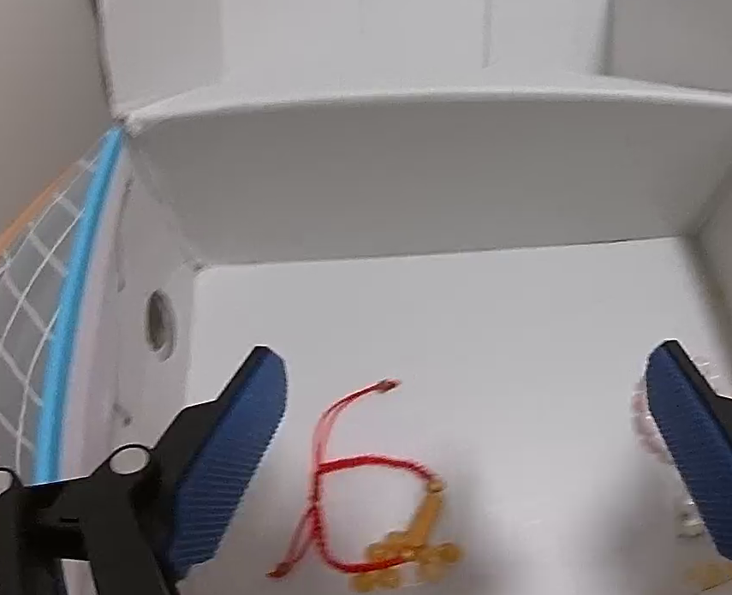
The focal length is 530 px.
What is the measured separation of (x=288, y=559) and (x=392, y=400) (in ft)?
0.323

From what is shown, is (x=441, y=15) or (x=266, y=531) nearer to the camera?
(x=266, y=531)

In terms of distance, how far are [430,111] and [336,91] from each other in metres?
0.041

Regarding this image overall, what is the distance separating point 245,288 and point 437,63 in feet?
0.825

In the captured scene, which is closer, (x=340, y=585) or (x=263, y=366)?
(x=263, y=366)

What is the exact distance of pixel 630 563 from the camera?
8.40 inches

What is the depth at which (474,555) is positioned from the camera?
0.226 meters

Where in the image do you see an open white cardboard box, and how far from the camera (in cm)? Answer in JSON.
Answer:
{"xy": [435, 180], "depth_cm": 25.1}

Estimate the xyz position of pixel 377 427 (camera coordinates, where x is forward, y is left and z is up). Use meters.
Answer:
(0.261, -0.004, -0.066)

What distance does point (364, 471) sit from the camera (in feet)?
0.820

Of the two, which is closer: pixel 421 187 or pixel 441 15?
pixel 421 187

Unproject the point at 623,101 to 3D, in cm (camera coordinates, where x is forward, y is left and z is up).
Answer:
(20.7, -11.6, 8.8)

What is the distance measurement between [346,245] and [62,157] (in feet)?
2.145

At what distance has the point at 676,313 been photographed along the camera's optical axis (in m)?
0.278

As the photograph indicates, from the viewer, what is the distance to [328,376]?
275mm

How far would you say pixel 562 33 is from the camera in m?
0.394

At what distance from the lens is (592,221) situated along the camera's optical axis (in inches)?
11.32

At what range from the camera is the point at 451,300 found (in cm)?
29.4
